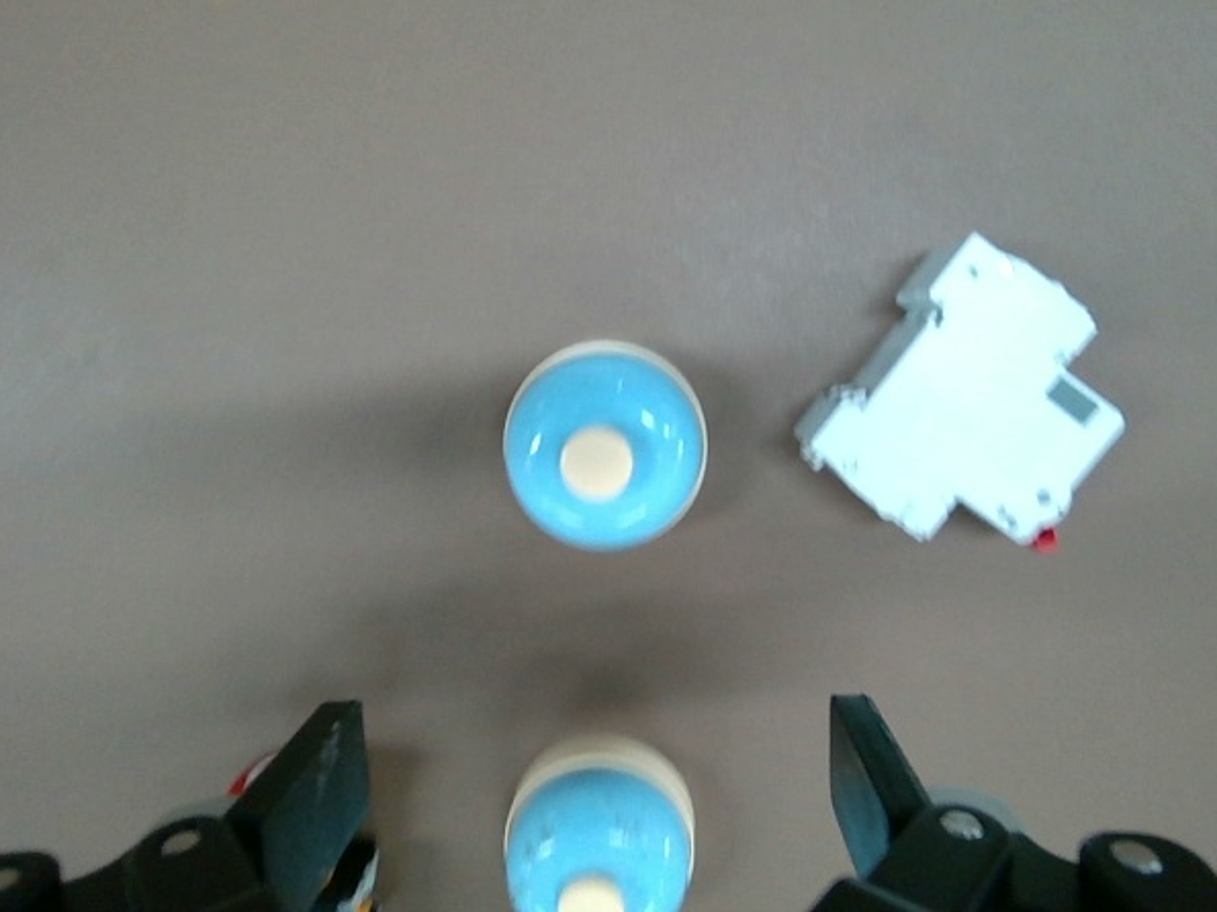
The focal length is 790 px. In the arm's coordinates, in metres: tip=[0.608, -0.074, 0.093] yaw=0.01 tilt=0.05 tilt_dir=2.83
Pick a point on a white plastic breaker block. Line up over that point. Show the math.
White plastic breaker block: at (968, 416)
Spot straight below the gripper: (627, 576)
Error right in the image ≈ 0.097 m
Error up in the image ≈ 0.055 m
Image right, in the arm's axes = (cos(yaw), sin(yaw)) = (cos(0.01), sin(0.01)) = (1.000, 0.010)
Image up, in the arm's axes = (-sin(yaw), cos(yaw)) = (-0.010, 1.000)
Move = error right × image right + error up × image up = 0.097 × (1.000, 0.010) + 0.055 × (-0.010, 1.000) = (0.096, 0.056) m
Target = tip + move = (0.608, -0.074) + (0.096, 0.056) = (0.704, -0.018) m
Length of the move = √(0.096² + 0.056²) = 0.111 m
Lined up before moving (within 0.02 m)? 0.111 ≥ 0.02, so no
